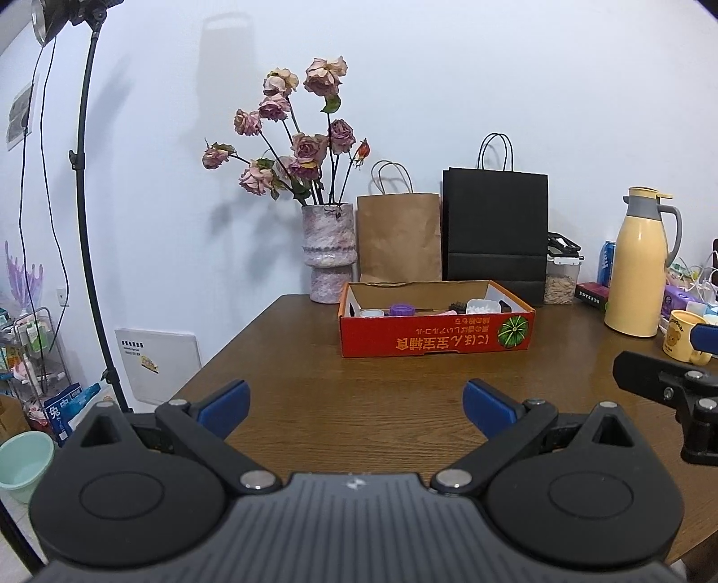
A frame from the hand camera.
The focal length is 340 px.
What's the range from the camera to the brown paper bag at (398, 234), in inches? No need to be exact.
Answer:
32 in
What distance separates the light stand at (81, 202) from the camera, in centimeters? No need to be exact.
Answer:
59 cm
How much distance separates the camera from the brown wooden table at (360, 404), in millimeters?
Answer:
411 mm
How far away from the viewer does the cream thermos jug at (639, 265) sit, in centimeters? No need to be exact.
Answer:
50 cm
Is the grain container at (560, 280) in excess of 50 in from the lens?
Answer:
Nope
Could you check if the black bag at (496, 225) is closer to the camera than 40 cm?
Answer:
Nope
